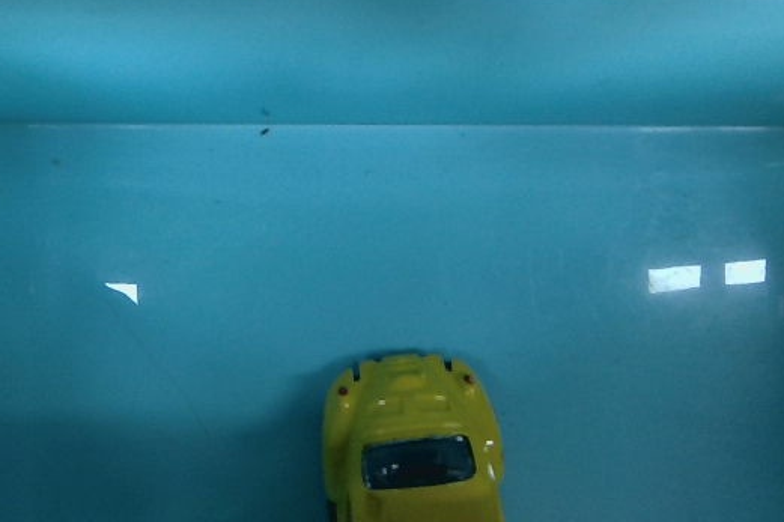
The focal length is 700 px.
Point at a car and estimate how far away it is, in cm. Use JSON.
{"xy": [413, 433], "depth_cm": 16.9}
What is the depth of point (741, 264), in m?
0.201
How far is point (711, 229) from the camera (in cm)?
20.1
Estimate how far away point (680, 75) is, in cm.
15.1
